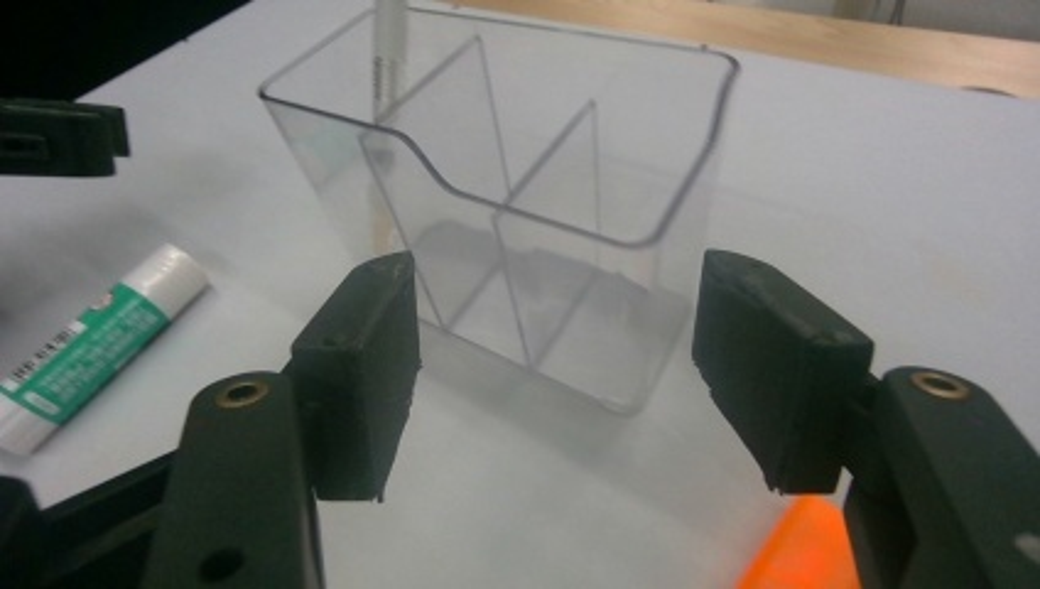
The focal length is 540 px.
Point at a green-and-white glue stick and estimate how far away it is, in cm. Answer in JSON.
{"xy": [47, 386], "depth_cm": 20.5}
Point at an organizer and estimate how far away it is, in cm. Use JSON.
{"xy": [553, 170], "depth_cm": 15.9}
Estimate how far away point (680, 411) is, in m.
0.186
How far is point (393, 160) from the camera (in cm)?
14.5
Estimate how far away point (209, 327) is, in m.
0.239
